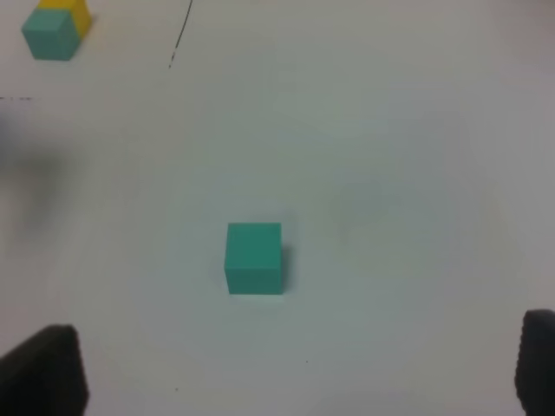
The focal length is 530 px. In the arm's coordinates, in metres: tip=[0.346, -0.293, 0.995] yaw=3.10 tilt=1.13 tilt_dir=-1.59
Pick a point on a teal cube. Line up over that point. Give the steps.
Teal cube: pixel (252, 258)
Going straight down, the gripper lands: below the image
Gap right in the image ~ -0.022 m
Gap up in the image ~ 0.166 m
Image right, in the arm's axes = (cos(yaw), sin(yaw)) = (cos(3.10), sin(3.10)) = (-0.999, 0.042)
Image up, in the arm's axes = (-sin(yaw), cos(yaw)) = (-0.042, -0.999)
Move = gap right * image right + gap up * image up = -0.022 * (-0.999, 0.042) + 0.166 * (-0.042, -0.999) = (0.015, -0.167) m
New position = tip + move = (0.346, -0.293) + (0.015, -0.167) = (0.361, -0.460) m
Length of the move = sqrt(0.015**2 + (-0.167)**2) = 0.168 m
Lined up to begin with (within 0.02 m)? 0.168 >= 0.02, so no
